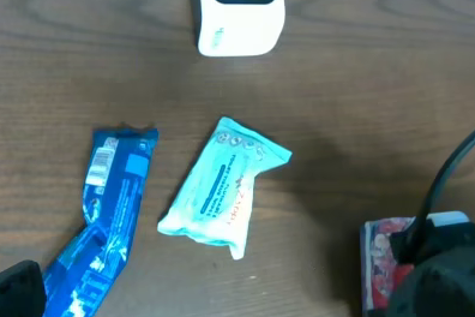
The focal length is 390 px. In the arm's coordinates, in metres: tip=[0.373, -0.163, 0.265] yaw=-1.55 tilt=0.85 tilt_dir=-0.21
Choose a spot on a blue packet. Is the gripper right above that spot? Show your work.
Blue packet: at (82, 275)
Where the gripper would land: (145, 292)
Gap right in the picture ≈ -0.053 m
Gap up in the picture ≈ 0.011 m
Picture right, in the arm's axes = (cos(yaw), sin(yaw)) = (cos(-1.55), sin(-1.55)) = (0.021, -1.000)
Picture up, in the arm's axes = (-sin(yaw), cos(yaw)) = (1.000, 0.021)
Move = gap right × picture right + gap up × picture up = -0.053 × (0.021, -1.000) + 0.011 × (1.000, 0.021) = (0.010, 0.053) m
Target = tip + move = (0.373, -0.163) + (0.010, 0.053) = (0.383, -0.110) m
Distance to move = √(0.010² + 0.053²) = 0.054 m
Lined up (within 0.02 m)? 0.054 ≥ 0.02, so no
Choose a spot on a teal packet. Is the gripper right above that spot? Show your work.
Teal packet: at (209, 211)
Where the gripper would land: (145, 292)
Gap right in the picture ≈ 0.048 m
Gap up in the picture ≈ 0.067 m
Picture right, in the arm's axes = (cos(yaw), sin(yaw)) = (cos(-1.55), sin(-1.55)) = (0.021, -1.000)
Picture up, in the arm's axes = (-sin(yaw), cos(yaw)) = (1.000, 0.021)
Move = gap right × picture right + gap up × picture up = 0.048 × (0.021, -1.000) + 0.067 × (1.000, 0.021) = (0.068, -0.047) m
Target = tip + move = (0.373, -0.163) + (0.068, -0.047) = (0.441, -0.210) m
Distance to move = √(0.068² + (-0.047)²) = 0.083 m
Lined up (within 0.02 m)? 0.083 ≥ 0.02, so no
